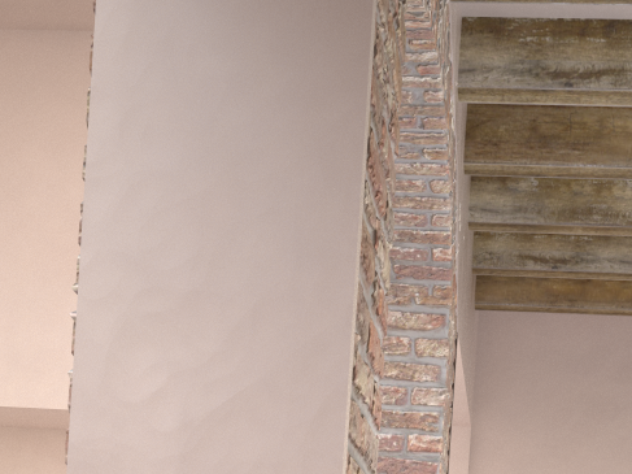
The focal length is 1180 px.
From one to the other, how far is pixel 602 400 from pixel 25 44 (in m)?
3.65

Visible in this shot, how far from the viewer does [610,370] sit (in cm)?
610

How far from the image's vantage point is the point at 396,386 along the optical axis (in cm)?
387

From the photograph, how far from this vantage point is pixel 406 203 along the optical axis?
3659mm

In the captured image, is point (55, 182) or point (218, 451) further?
point (55, 182)

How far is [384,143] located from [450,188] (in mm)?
1704

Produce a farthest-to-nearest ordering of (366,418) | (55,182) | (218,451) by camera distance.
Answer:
(55,182), (366,418), (218,451)

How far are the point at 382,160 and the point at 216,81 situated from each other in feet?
1.11

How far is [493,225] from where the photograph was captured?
4667 mm

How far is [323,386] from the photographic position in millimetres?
1628

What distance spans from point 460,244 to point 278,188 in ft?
8.27

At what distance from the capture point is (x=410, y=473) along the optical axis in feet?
12.4

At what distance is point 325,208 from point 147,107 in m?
0.29

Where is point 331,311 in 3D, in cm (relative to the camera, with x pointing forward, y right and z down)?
(166, 2, 10)

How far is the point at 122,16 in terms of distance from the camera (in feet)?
6.02

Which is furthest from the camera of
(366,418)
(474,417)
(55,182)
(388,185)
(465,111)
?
(55,182)

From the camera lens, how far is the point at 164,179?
1.75 meters

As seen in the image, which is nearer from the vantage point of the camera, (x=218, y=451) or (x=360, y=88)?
(x=218, y=451)

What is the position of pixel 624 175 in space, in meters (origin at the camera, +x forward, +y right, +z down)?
(4.13, 1.02, -0.20)

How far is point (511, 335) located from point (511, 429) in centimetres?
48

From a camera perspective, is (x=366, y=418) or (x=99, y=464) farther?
(x=366, y=418)

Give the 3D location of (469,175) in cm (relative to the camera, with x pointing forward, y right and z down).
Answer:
(456, 56, -21)

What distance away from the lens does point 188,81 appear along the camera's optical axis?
5.88 feet
